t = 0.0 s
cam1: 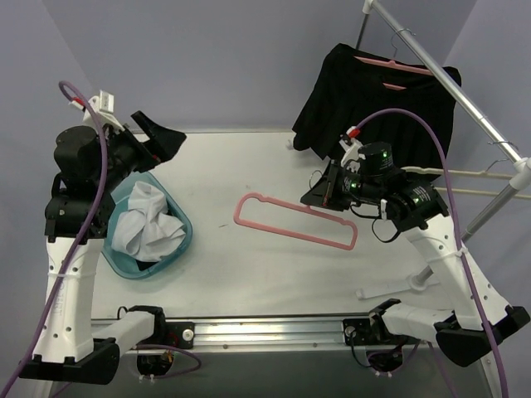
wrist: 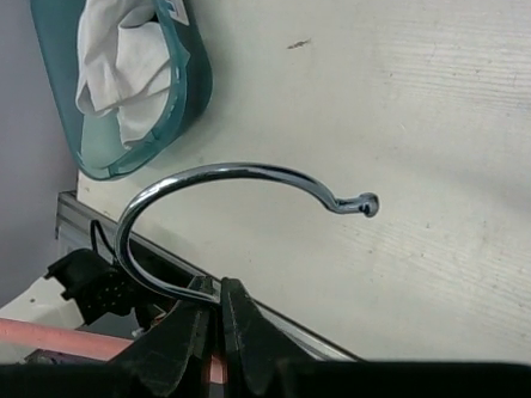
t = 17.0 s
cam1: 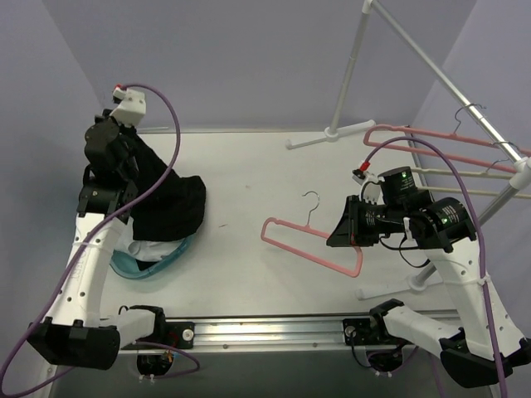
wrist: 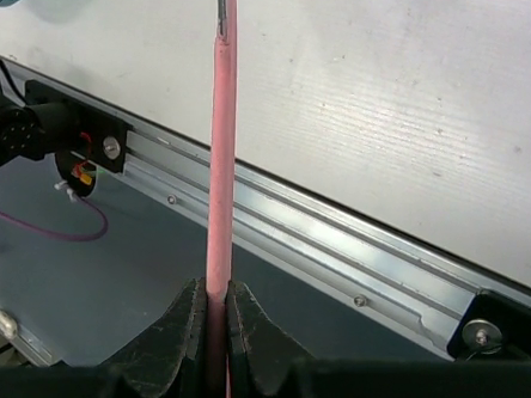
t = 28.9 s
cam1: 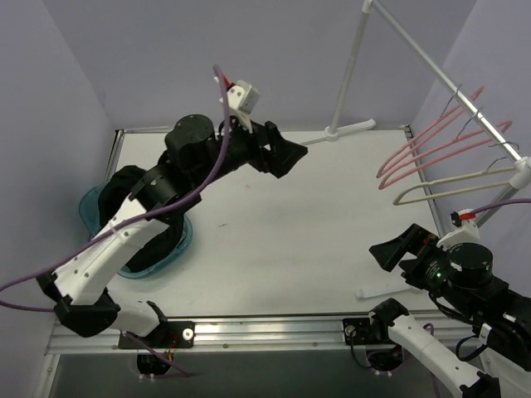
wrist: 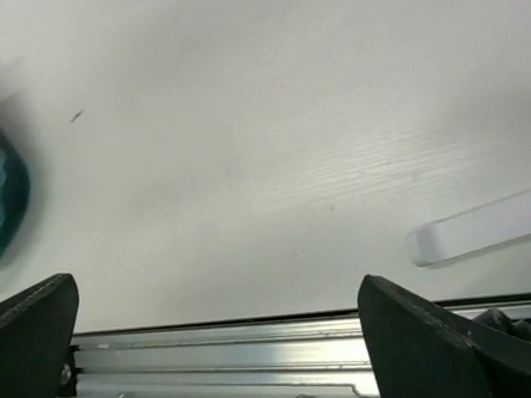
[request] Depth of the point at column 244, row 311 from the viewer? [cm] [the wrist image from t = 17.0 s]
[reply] 10.8 cm
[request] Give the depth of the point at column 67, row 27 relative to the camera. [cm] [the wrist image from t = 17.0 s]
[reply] 56.8 cm
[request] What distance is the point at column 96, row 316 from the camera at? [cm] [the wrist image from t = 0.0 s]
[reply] 55.3 cm
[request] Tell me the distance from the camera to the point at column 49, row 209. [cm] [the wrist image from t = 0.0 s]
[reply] 82.0 cm
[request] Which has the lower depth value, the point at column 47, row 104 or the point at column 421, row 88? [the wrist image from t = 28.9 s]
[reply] the point at column 421, row 88
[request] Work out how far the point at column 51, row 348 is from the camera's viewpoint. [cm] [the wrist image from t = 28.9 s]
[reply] 12.5 cm
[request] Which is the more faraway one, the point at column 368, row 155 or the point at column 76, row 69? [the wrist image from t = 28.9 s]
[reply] the point at column 76, row 69
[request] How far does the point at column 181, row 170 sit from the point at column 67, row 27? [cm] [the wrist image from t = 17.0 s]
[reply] 23.7 cm
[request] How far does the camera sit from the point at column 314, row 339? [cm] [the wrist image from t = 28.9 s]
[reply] 44.6 cm
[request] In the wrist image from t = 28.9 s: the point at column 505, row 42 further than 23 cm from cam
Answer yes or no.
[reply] yes
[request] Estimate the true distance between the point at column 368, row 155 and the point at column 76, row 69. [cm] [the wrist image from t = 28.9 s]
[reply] 41.9 cm
